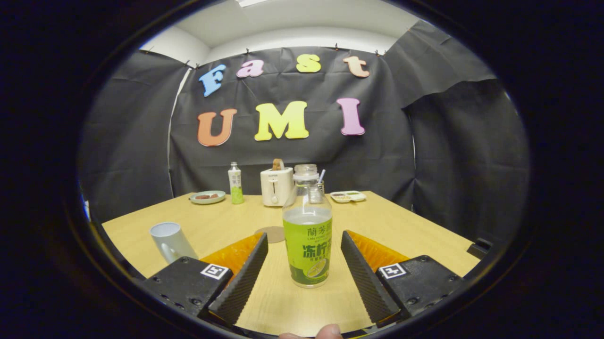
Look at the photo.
the white divided dish at <348, 196> camera depth:
0.674 m.
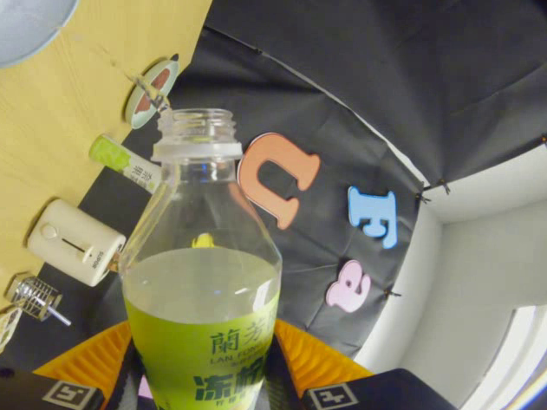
the cream rectangular box at <76, 242> camera depth:
0.394 m.
